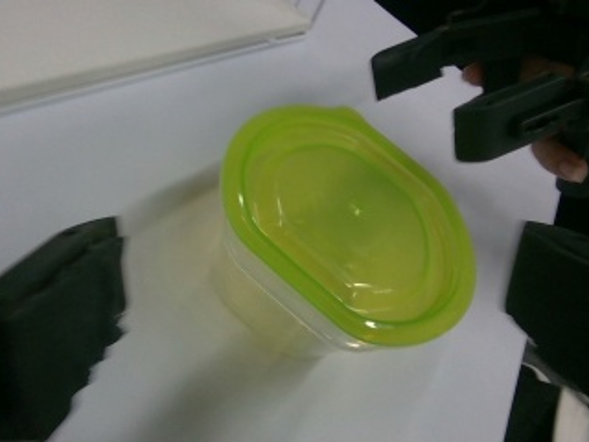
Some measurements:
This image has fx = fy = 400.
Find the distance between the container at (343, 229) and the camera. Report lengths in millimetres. 147 millimetres
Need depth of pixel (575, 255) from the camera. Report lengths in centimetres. 7.5 centimetres
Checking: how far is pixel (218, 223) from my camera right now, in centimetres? 19.6 centimetres
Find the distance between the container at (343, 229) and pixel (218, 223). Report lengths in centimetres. 7.4 centimetres
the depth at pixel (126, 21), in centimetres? 23.3 centimetres
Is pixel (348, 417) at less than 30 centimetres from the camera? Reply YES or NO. YES
